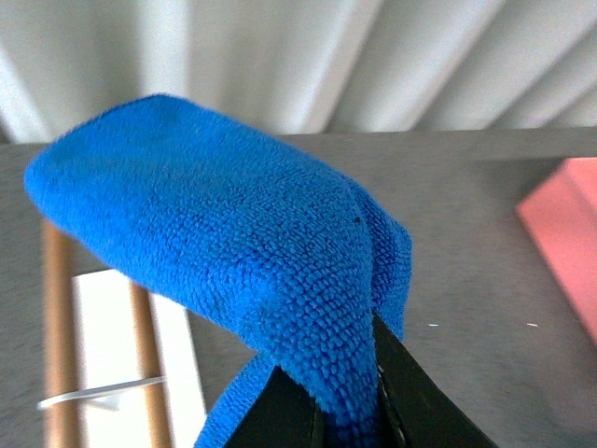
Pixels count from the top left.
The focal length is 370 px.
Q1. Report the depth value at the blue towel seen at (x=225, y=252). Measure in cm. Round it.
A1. About 9 cm from the camera.

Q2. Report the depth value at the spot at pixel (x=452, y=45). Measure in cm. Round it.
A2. About 44 cm from the camera.

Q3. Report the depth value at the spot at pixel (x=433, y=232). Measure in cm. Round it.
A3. About 48 cm from the camera.

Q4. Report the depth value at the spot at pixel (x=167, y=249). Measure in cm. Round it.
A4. About 9 cm from the camera.

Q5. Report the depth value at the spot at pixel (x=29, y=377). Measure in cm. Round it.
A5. About 30 cm from the camera.

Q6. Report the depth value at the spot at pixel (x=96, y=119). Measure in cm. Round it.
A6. About 15 cm from the camera.

